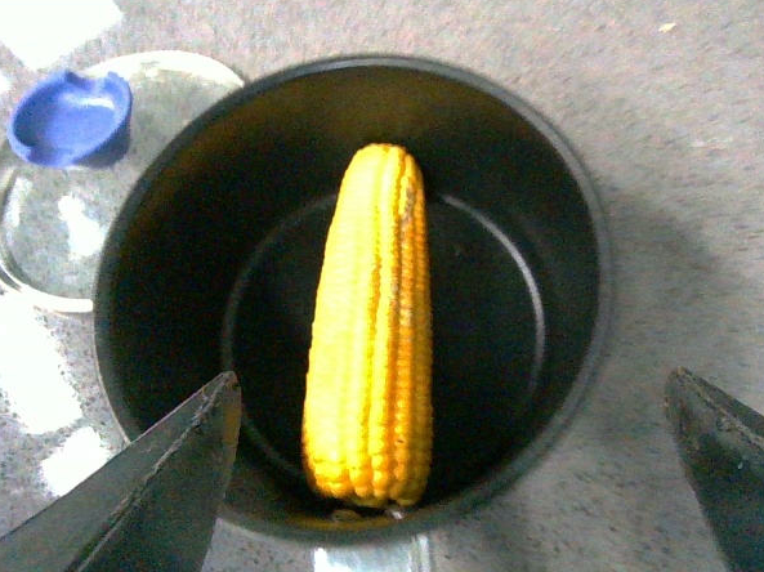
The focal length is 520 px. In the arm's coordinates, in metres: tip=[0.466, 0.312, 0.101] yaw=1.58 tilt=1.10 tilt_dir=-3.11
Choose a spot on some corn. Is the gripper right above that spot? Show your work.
Corn: at (366, 418)
Going straight down, the gripper lands at: (437, 493)
Error right in the picture ≈ -0.026 m
Error up in the picture ≈ 0.018 m
Picture right, in the arm's axes = (cos(yaw), sin(yaw)) = (cos(1.58), sin(1.58)) = (-0.009, 1.000)
Picture up, in the arm's axes = (-sin(yaw), cos(yaw)) = (-1.000, -0.009)
Move = error right × picture right + error up × picture up = -0.026 × (-0.009, 1.000) + 0.018 × (-1.000, -0.009) = (-0.018, -0.026) m
Target = tip + move = (0.466, 0.312) + (-0.018, -0.026) = (0.448, 0.286) m
Distance to move = √((-0.018)² + (-0.026)²) = 0.032 m
Lined up (within 0.02 m)? 0.032 ≥ 0.02, so no
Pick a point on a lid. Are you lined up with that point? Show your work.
Lid: at (66, 179)
Going straight down, the gripper lands at: (437, 493)
Error right in the picture ≈ -0.214 m
Error up in the picture ≈ 0.166 m
Picture right, in the arm's axes = (cos(yaw), sin(yaw)) = (cos(1.58), sin(1.58)) = (-0.009, 1.000)
Picture up, in the arm's axes = (-sin(yaw), cos(yaw)) = (-1.000, -0.009)
Move = error right × picture right + error up × picture up = -0.214 × (-0.009, 1.000) + 0.166 × (-1.000, -0.009) = (-0.164, -0.215) m
Target = tip + move = (0.466, 0.312) + (-0.164, -0.215) = (0.302, 0.097) m
Distance to move = √((-0.164)² + (-0.215)²) = 0.270 m
Lined up (within 0.02 m)? 0.270 ≥ 0.02, so no
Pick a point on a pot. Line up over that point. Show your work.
Pot: at (211, 257)
Going straight down, the gripper lands at: (437, 493)
Error right in the picture ≈ -0.102 m
Error up in the picture ≈ 0.095 m
Picture right, in the arm's axes = (cos(yaw), sin(yaw)) = (cos(1.58), sin(1.58)) = (-0.009, 1.000)
Picture up, in the arm's axes = (-sin(yaw), cos(yaw)) = (-1.000, -0.009)
Move = error right × picture right + error up × picture up = -0.102 × (-0.009, 1.000) + 0.095 × (-1.000, -0.009) = (-0.094, -0.103) m
Target = tip + move = (0.466, 0.312) + (-0.094, -0.103) = (0.372, 0.209) m
Distance to move = √((-0.094)² + (-0.103)²) = 0.139 m
Lined up already (within 0.02 m)? 0.139 ≥ 0.02, so no
